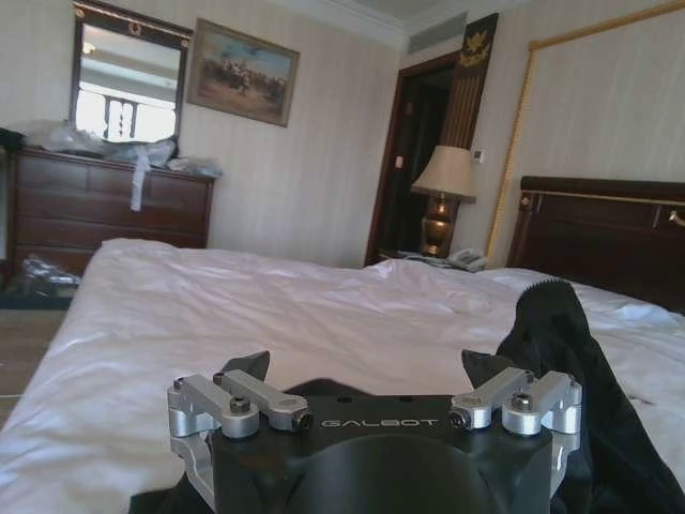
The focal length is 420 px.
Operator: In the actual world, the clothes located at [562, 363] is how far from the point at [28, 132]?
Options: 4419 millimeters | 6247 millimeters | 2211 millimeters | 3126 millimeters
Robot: 3126 millimeters
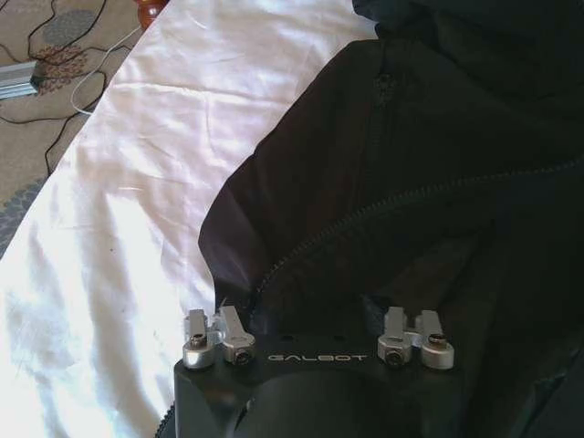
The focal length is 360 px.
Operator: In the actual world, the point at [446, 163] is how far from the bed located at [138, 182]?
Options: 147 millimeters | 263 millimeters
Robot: 263 millimeters
